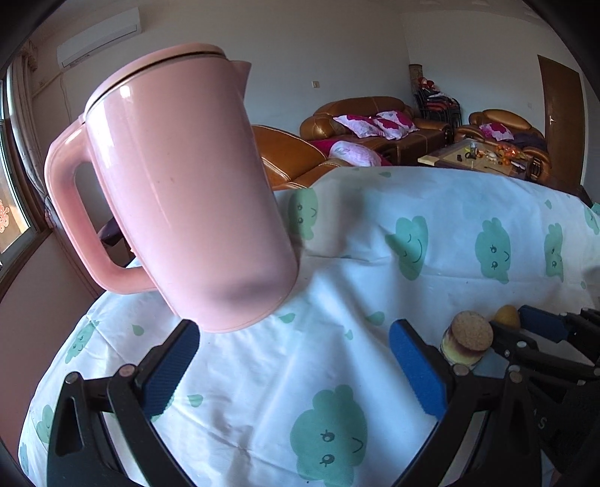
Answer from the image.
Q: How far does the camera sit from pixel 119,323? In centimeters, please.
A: Depth: 17.7 cm.
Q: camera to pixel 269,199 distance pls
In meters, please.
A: Somewhere near 0.182 m.
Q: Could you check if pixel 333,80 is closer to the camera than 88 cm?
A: no
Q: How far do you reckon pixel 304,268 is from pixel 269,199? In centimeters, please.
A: approx 7.6 cm
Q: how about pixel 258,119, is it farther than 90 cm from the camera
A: yes
